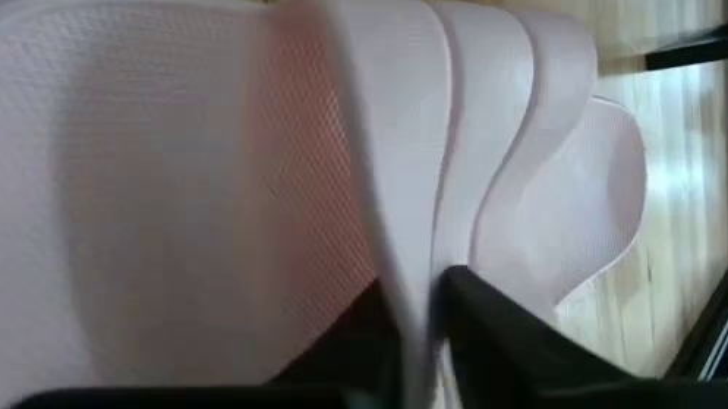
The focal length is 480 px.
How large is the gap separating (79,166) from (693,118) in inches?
15.87

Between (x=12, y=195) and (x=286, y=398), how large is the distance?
2.84 inches

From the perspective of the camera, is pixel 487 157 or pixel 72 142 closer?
pixel 72 142

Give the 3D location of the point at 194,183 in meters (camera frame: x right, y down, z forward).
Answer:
(-0.035, -0.004, 0.101)

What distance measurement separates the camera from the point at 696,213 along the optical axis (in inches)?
14.38

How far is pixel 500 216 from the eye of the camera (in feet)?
0.461

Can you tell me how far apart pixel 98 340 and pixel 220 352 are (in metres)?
0.025

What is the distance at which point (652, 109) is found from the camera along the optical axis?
29.1 centimetres

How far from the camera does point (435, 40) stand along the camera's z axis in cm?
10.2

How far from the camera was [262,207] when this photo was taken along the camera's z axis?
108 millimetres

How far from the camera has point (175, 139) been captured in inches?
3.84

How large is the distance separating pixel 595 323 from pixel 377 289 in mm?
211

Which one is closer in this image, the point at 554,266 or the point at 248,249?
the point at 248,249

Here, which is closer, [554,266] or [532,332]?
[532,332]

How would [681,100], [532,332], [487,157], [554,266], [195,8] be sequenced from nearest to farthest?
[532,332] → [195,8] → [487,157] → [554,266] → [681,100]

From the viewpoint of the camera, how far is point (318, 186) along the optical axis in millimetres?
105

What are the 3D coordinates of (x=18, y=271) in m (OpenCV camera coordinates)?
(-0.059, 0.011, 0.082)

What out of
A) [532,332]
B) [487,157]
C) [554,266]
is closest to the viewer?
[532,332]

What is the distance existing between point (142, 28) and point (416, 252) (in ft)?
0.226

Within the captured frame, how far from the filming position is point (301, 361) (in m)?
0.064

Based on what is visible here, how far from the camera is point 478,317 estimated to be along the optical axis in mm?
77

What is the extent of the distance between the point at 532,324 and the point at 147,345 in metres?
0.075

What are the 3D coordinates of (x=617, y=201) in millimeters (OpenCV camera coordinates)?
(110, -1, 200)
